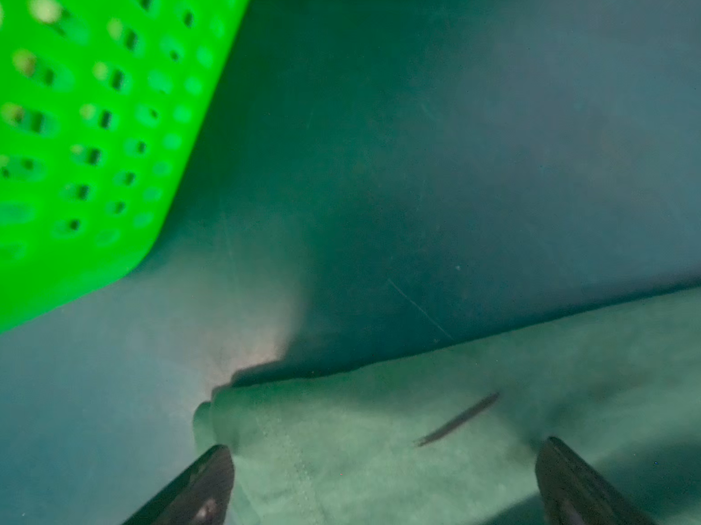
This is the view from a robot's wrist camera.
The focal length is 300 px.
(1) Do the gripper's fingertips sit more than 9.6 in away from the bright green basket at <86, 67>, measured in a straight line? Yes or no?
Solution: no
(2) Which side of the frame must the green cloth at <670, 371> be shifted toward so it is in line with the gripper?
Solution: left
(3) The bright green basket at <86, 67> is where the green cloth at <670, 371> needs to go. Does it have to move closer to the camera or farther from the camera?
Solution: closer
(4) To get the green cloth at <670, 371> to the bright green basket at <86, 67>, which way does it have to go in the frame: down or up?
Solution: up
